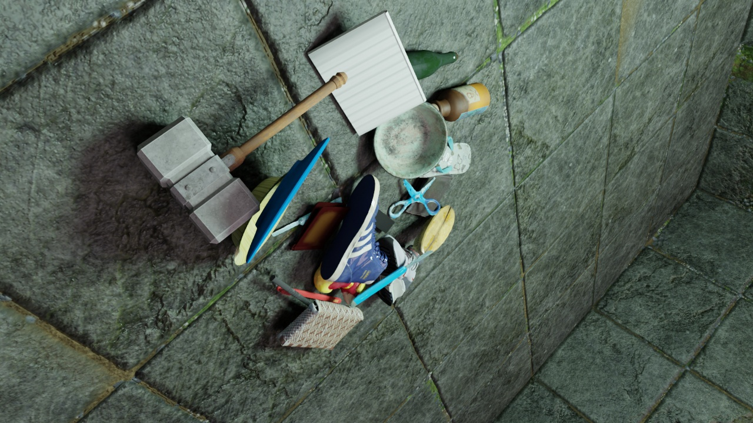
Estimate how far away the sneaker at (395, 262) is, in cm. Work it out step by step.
Edge pixels: (390, 235), (391, 305)
Real size across the line of sight ~ 16.7 cm
Size in the image = sqrt((391 - 390)**2 + (305 - 235)**2) = 70 px
Focal length ~ 540 px
Depth = focal length * real size / size in the image = 540 * 16.7 / 70 = 128.8 cm
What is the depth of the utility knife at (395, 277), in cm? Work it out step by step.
Edge pixels: (350, 304), (432, 251)
Real size across the line of sight ~ 21.7 cm
Size in the image = sqrt((432 - 350)**2 + (304 - 251)**2) = 98 px
Depth = focal length * real size / size in the image = 540 * 21.7 / 98 = 119.6 cm
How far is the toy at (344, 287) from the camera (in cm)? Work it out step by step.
Edge pixels: (313, 274), (361, 292)
Real size across the line of sight ~ 11.1 cm
Size in the image = sqrt((361 - 313)**2 + (292 - 274)**2) = 51 px
Depth = focal length * real size / size in the image = 540 * 11.1 / 51 = 117.5 cm
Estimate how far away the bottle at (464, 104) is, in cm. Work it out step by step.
Edge pixels: (438, 110), (489, 93)
Real size across the line of sight ~ 11.4 cm
Size in the image = sqrt((489 - 438)**2 + (110 - 93)**2) = 54 px
Depth = focal length * real size / size in the image = 540 * 11.4 / 54 = 114.0 cm
